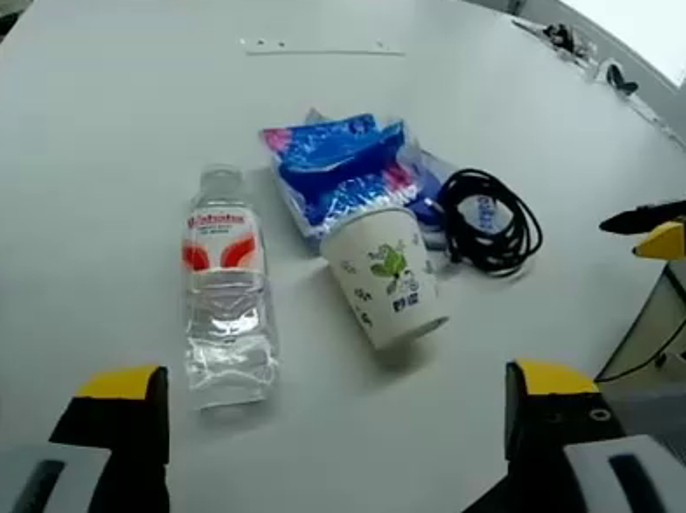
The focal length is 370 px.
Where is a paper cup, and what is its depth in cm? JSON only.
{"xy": [374, 250], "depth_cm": 22.9}
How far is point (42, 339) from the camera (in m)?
0.178
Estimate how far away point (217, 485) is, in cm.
15.6
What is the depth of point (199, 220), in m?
0.216
